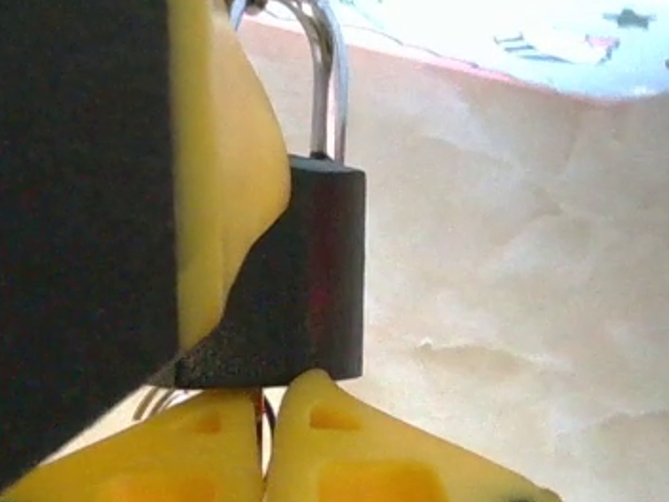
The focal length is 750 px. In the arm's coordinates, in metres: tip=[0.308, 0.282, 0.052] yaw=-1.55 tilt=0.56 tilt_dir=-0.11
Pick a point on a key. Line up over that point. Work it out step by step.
Key: at (261, 400)
Going straight down, the gripper lands at: (234, 359)
Error right in the picture: about 0.000 m
Error up in the picture: about 0.005 m (measured in the arm's xy plane; from this camera angle, the point appears below the landing spot)
Picture right, in the arm's axes = (cos(yaw), sin(yaw)) = (cos(-1.55), sin(-1.55)) = (0.021, -1.000)
Picture up, in the arm's axes = (-sin(yaw), cos(yaw)) = (1.000, 0.021)
Move = error right * picture right + error up * picture up = 0.000 * (0.021, -1.000) + 0.005 * (1.000, 0.021) = (0.005, 0.000) m
Goal = tip + move = (0.308, 0.282) + (0.005, 0.000) = (0.313, 0.282) m
Distance to move = sqrt(0.005^2 + 0.000^2) = 0.005 m
Lined up to begin with (within 0.02 m)? 0.005 < 0.02, so yes
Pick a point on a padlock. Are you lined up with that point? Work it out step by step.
Padlock: at (312, 267)
Going straight down, the gripper lands at: (234, 359)
Error right in the picture: about 0.005 m
Error up in the picture: about 0.020 m
Picture right, in the arm's axes = (cos(yaw), sin(yaw)) = (cos(-1.55), sin(-1.55)) = (0.021, -1.000)
Picture up, in the arm's axes = (-sin(yaw), cos(yaw)) = (1.000, 0.021)
Move = error right * picture right + error up * picture up = 0.005 * (0.021, -1.000) + 0.020 * (1.000, 0.021) = (0.020, -0.005) m
Goal = tip + move = (0.308, 0.282) + (0.020, -0.005) = (0.328, 0.277) m
Distance to move = sqrt(0.020^2 + (-0.005)^2) = 0.021 m
Lined up (within 0.02 m)? 0.021 >= 0.02, so no
